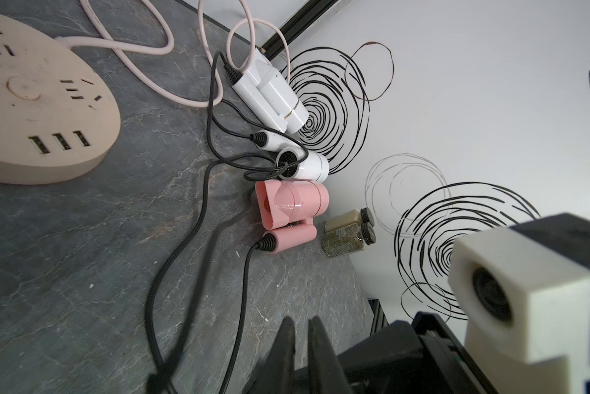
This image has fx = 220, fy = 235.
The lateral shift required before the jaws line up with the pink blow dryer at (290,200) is 1.8 cm to the left.
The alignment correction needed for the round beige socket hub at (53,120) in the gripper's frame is 17.7 cm to the left and 6.2 cm up.
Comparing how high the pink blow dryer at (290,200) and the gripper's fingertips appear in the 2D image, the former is higher.
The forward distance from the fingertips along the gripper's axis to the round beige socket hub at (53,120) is 10.3 cm.
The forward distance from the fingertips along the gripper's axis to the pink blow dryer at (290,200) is 23.5 cm.
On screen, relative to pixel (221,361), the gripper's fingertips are higher.
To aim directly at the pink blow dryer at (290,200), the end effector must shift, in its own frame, down.
